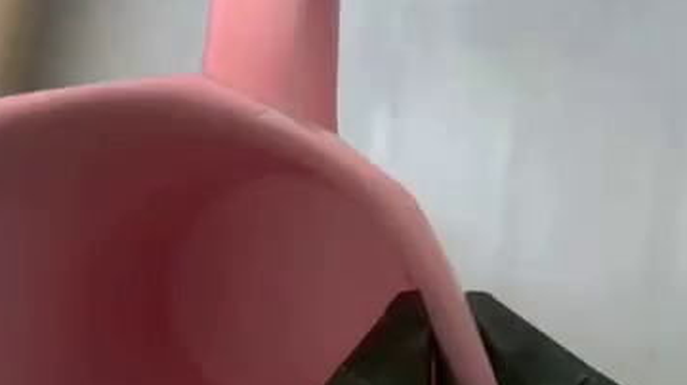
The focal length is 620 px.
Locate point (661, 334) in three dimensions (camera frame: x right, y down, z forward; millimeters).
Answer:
(121, 54, 224)

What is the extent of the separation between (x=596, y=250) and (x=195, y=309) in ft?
0.538

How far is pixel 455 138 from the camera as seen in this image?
0.258 metres

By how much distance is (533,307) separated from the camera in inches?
9.30

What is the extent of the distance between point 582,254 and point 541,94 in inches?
2.71

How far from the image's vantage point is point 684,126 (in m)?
0.239

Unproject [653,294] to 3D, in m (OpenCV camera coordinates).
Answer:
(0.120, 0.039, 0.227)

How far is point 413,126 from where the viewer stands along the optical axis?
0.863 ft

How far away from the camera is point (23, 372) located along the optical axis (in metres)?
0.106

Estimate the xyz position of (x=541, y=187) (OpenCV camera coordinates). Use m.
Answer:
(0.080, -0.002, 0.246)

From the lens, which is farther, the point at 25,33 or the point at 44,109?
the point at 25,33

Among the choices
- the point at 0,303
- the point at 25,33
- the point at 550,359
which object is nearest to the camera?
the point at 550,359

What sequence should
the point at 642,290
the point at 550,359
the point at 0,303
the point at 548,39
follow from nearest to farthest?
1. the point at 550,359
2. the point at 0,303
3. the point at 642,290
4. the point at 548,39

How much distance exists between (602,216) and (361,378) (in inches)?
7.67

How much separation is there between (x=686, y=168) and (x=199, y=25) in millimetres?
221

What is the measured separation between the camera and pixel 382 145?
0.264m

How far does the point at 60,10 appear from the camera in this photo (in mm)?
314

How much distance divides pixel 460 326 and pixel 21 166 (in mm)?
65

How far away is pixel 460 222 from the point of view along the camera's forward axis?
25.0 centimetres

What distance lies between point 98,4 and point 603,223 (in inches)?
9.99

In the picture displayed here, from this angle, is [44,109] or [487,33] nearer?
[44,109]

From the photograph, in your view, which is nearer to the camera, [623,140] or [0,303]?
[0,303]

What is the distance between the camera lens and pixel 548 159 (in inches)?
9.75
